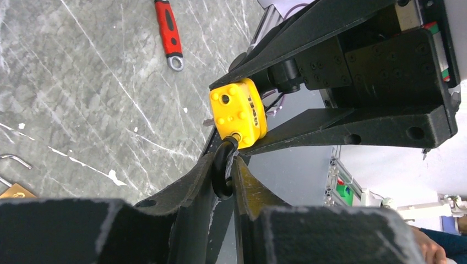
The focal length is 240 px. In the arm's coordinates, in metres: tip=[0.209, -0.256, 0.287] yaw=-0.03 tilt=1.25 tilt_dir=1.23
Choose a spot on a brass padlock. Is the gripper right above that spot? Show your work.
Brass padlock: pixel (16, 192)
Spot straight below the gripper: (101, 176)
Offset right in the picture ≈ -0.090 m
Offset up in the picture ≈ -0.023 m
Picture right, in the arm's axes = (cos(yaw), sin(yaw)) = (cos(-0.03), sin(-0.03)) = (1.000, -0.030)
Picture up, in the arm's axes = (-sin(yaw), cos(yaw)) = (0.030, 1.000)
Move = offset right × picture right + offset up × picture up = -0.090 × (1.000, -0.030) + (-0.023) × (0.030, 1.000) = (-0.091, -0.020) m
New position = tip + move = (0.209, -0.256) + (-0.091, -0.020) = (0.118, -0.276) m
Length of the move = √((-0.091)² + (-0.020)²) = 0.093 m
Lined up (within 0.02 m)? 0.093 ≥ 0.02, so no
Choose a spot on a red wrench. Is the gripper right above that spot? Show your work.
Red wrench: pixel (166, 18)
Spot straight below the gripper: (101, 176)
Offset right in the picture ≈ 0.064 m
Offset up in the picture ≈ 0.291 m
Picture right, in the arm's axes = (cos(yaw), sin(yaw)) = (cos(-0.03), sin(-0.03)) = (1.000, -0.030)
Picture up, in the arm's axes = (-sin(yaw), cos(yaw)) = (0.030, 1.000)
Move = offset right × picture right + offset up × picture up = 0.064 × (1.000, -0.030) + 0.291 × (0.030, 1.000) = (0.073, 0.289) m
New position = tip + move = (0.209, -0.256) + (0.073, 0.289) = (0.282, 0.033) m
Length of the move = √(0.073² + 0.289²) = 0.298 m
Lined up (within 0.02 m)? 0.298 ≥ 0.02, so no
